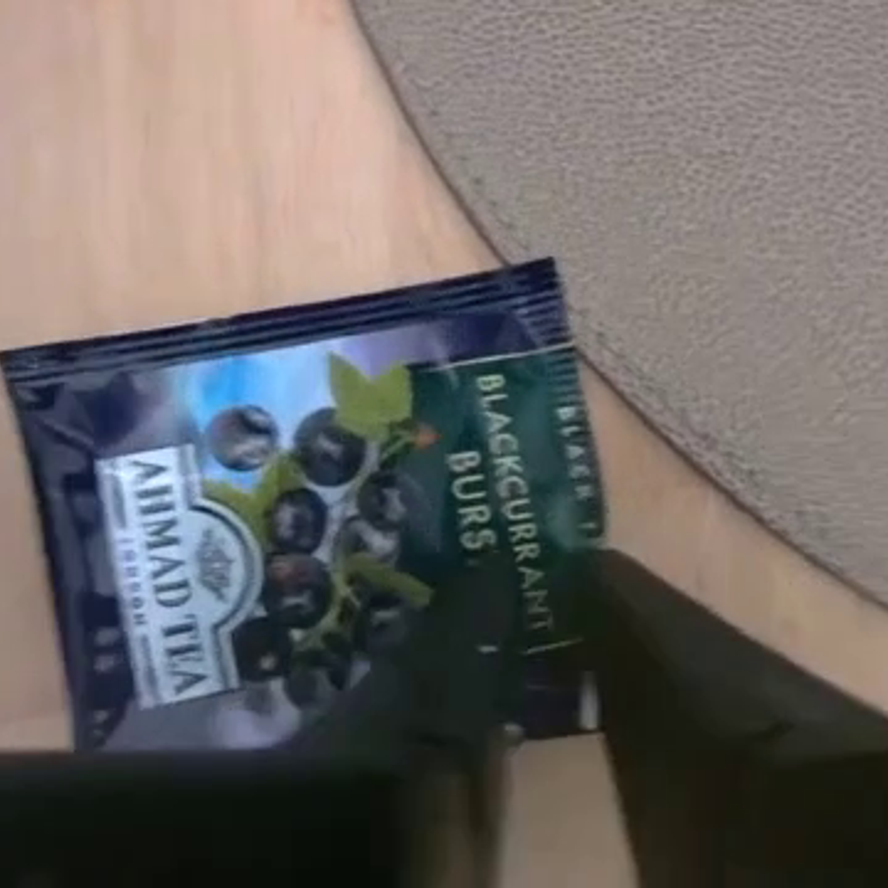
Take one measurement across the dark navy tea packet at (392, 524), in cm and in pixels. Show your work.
Physical size ≈ 6.6 cm
Endpoints: (51, 582), (601, 489)
Apparent size = √((601 − 51)² + (582 − 489)²) = 558 px
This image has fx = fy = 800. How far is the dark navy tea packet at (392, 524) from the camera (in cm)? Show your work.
Distance from the camera = focal length × physical size / apparent size = 800 × 6.6 / 558 = 9.5 cm
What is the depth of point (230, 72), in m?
0.103
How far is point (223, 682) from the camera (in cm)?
9.1
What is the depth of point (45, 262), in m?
0.101
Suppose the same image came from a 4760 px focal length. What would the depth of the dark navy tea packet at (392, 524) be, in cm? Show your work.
Distance from the camera = focal length × physical size / apparent size = 4760 × 6.6 / 558 = 56.3 cm
